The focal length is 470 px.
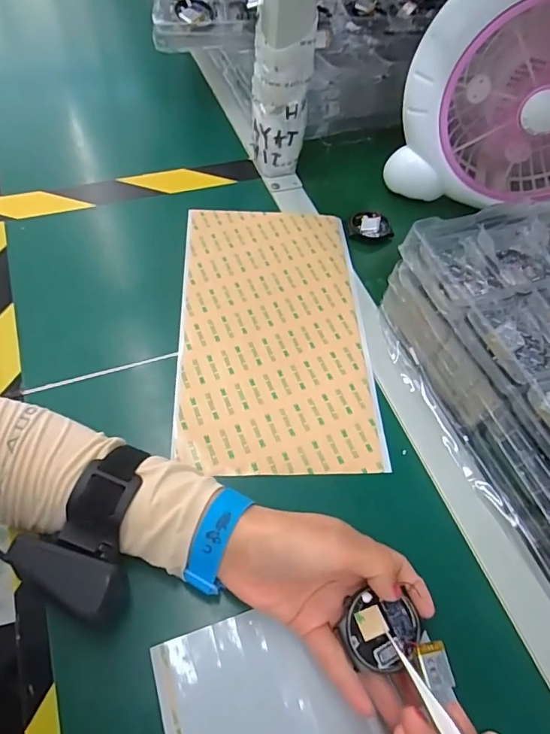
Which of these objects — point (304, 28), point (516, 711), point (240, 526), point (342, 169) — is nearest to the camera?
point (240, 526)

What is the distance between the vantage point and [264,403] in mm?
390

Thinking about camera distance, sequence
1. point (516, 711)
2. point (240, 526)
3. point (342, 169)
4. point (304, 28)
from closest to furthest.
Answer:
point (240, 526) < point (516, 711) < point (304, 28) < point (342, 169)

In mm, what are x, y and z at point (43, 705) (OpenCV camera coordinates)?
(-133, 195, 271)

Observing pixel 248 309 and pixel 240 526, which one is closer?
pixel 240 526

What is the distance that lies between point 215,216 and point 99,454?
0.309 metres

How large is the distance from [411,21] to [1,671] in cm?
81.0

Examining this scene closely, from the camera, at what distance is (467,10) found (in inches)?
16.61

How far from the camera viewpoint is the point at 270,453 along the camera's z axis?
367 mm

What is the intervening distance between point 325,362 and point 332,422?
58 mm

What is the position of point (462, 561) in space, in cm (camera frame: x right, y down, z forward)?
(14.9, 15.5, 37.4)

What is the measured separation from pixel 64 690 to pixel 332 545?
0.600 ft

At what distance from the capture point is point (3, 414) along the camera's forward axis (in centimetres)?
29.5

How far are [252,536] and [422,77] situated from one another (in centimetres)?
46.2

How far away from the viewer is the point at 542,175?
21.80 inches

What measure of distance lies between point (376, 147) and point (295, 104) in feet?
0.669

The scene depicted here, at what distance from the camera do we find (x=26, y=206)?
491 millimetres

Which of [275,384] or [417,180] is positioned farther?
[417,180]

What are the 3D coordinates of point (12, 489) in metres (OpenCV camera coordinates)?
(-0.157, 0.073, 0.281)

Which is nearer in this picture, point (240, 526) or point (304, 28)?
point (240, 526)

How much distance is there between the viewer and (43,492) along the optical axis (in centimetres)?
27.9

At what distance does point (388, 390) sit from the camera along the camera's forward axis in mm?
409

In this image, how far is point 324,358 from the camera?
16.47 inches
